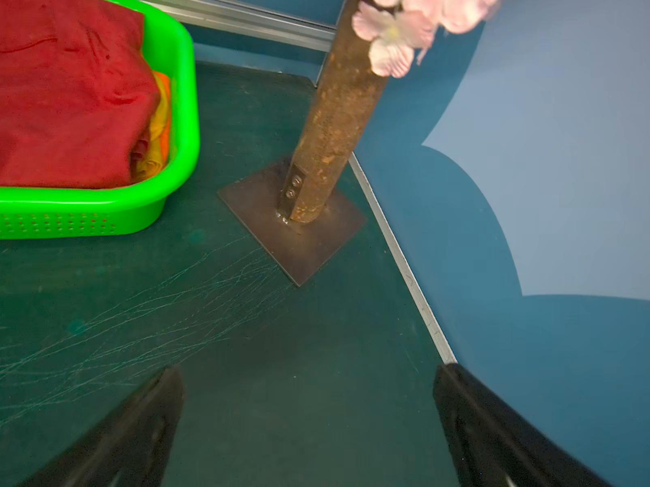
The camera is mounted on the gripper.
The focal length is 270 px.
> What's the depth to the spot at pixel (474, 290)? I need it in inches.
Roughly 15.1in
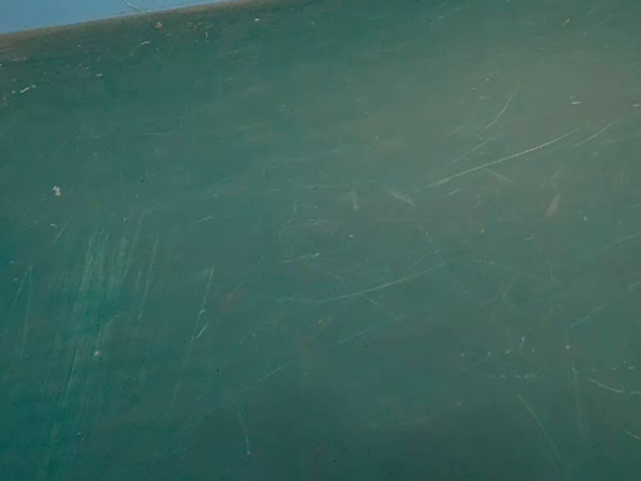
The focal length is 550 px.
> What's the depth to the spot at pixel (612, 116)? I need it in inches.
Roughly 9.1in
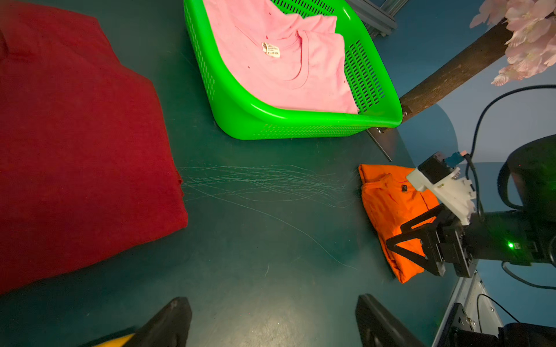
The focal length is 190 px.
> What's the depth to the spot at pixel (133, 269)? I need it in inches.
Roughly 6.4in
